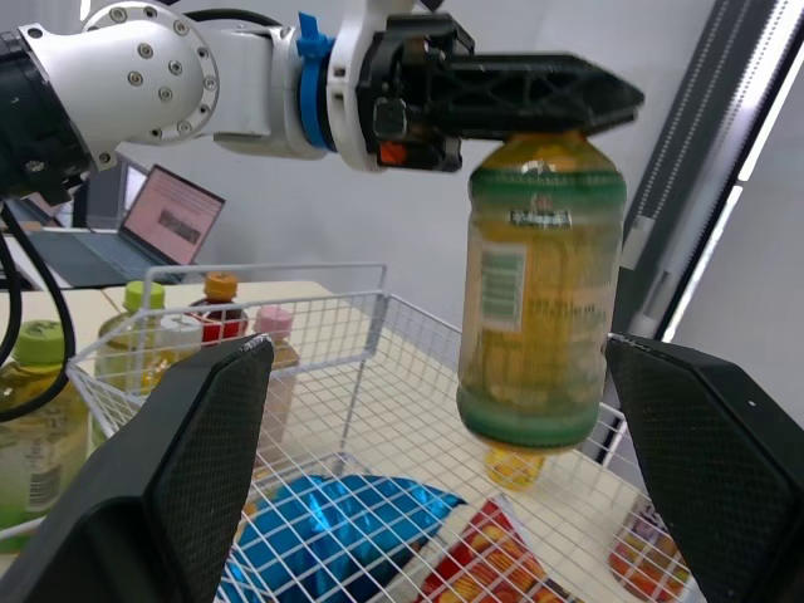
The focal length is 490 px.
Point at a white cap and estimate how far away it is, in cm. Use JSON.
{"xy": [180, 329], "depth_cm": 33.8}
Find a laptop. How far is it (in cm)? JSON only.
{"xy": [166, 226], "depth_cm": 110.0}
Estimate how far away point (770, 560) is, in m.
0.062
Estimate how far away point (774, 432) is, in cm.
6.4
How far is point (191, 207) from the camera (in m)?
1.083
